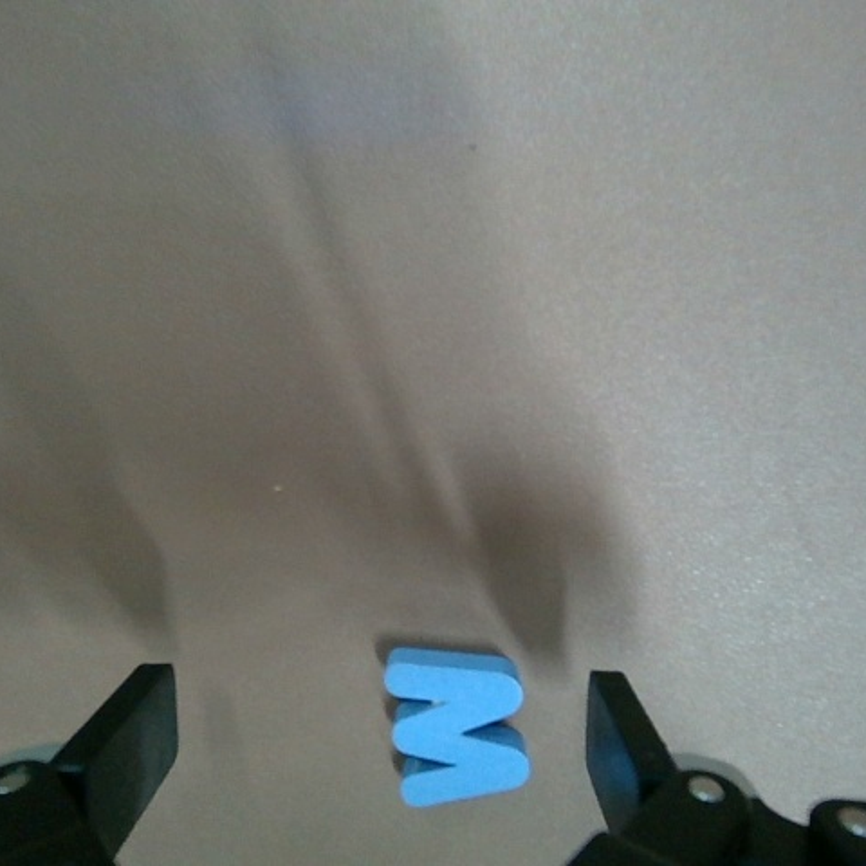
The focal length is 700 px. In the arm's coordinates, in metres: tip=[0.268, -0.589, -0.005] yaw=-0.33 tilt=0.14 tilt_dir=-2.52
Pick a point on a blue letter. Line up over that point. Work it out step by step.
Blue letter: pixel (464, 756)
Spot straight below the gripper: (387, 692)
Gap right in the picture: about 0.019 m
Gap up in the picture: about -0.012 m
Picture right, in the arm's axes = (cos(yaw), sin(yaw)) = (cos(-0.33), sin(-0.33)) = (0.946, -0.324)
Picture up, in the arm's axes = (-sin(yaw), cos(yaw)) = (0.324, 0.946)
Move = gap right * picture right + gap up * picture up = 0.019 * (0.946, -0.324) + (-0.012) * (0.324, 0.946) = (0.014, -0.018) m
Target = tip + move = (0.268, -0.589) + (0.014, -0.018) = (0.282, -0.607) m
Distance to move = sqrt(0.014^2 + (-0.018)^2) = 0.023 m
Lined up to begin with (within 0.02 m)? 0.023 >= 0.02, so no
